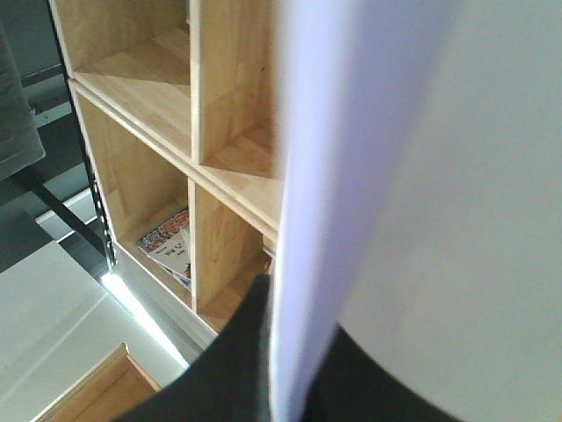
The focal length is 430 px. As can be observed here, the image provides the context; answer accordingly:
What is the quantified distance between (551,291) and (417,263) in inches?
5.04

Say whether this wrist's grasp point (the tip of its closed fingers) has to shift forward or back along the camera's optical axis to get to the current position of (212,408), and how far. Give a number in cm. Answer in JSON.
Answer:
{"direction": "back", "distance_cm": 6.1}

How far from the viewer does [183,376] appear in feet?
0.22

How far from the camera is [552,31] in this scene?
0.932ft

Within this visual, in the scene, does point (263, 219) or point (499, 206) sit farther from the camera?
point (263, 219)

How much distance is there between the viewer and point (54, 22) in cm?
75.9

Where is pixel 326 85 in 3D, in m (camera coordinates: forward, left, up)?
(0.180, -0.020, 0.046)

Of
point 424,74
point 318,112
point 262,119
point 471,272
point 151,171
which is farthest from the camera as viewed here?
point 151,171

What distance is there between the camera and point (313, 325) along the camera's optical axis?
88mm

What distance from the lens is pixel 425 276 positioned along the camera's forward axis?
48.2 centimetres

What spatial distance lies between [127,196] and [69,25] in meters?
0.56

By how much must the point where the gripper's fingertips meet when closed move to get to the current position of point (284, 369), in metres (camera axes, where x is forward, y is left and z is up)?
(0.001, -0.001, -0.018)

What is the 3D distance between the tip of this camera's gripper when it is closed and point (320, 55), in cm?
10.3

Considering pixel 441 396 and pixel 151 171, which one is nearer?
pixel 441 396

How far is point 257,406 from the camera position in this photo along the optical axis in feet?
0.20

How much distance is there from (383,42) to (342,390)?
141 mm

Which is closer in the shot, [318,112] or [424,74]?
[318,112]

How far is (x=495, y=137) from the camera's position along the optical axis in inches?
13.63

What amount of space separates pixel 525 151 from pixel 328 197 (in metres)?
0.25

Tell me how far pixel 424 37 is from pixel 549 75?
118mm

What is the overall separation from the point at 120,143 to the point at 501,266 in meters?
0.94

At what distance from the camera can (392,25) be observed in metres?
0.18

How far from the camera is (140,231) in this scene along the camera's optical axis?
136.6 centimetres

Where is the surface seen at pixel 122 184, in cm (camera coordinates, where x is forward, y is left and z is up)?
(120.1, 43.4, 3.4)

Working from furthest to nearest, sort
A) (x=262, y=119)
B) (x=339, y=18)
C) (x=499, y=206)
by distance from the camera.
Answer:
1. (x=262, y=119)
2. (x=499, y=206)
3. (x=339, y=18)

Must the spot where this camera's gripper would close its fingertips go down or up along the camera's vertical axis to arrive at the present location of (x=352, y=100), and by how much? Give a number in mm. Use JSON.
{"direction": "up", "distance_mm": 59}

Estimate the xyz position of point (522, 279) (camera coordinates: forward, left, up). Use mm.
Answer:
(402, -226, -77)
